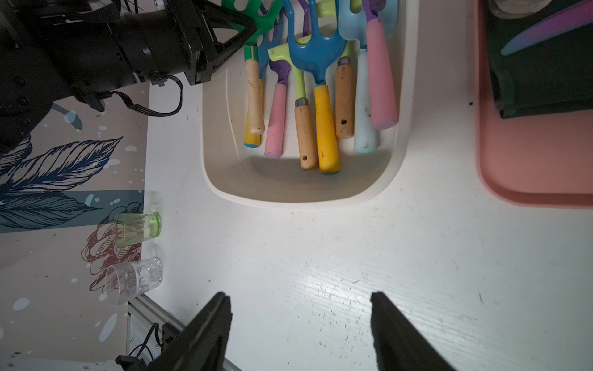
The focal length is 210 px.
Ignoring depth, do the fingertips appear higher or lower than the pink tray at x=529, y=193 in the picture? lower
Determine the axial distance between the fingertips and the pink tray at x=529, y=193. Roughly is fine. 98 mm
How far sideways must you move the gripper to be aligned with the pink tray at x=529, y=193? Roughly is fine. right 202 mm
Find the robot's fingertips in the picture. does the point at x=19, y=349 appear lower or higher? lower
